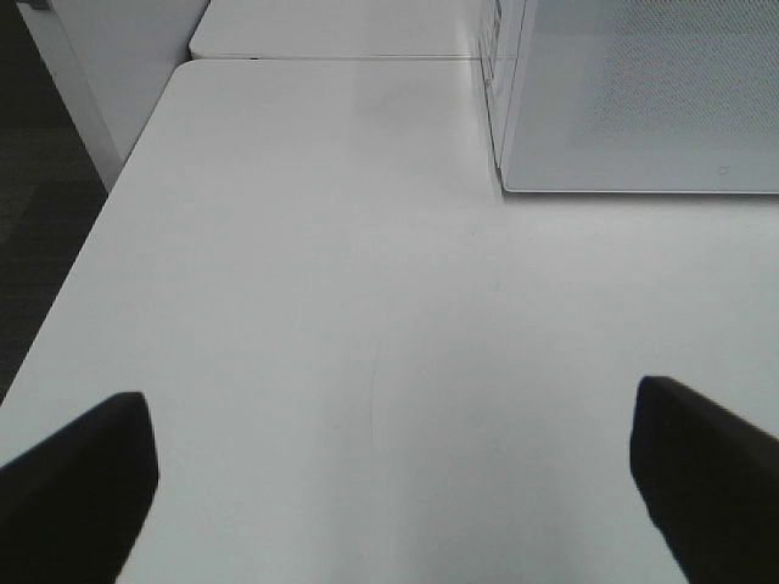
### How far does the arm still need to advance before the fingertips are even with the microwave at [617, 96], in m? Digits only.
0.366

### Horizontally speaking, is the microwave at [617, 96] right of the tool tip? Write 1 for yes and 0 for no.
1

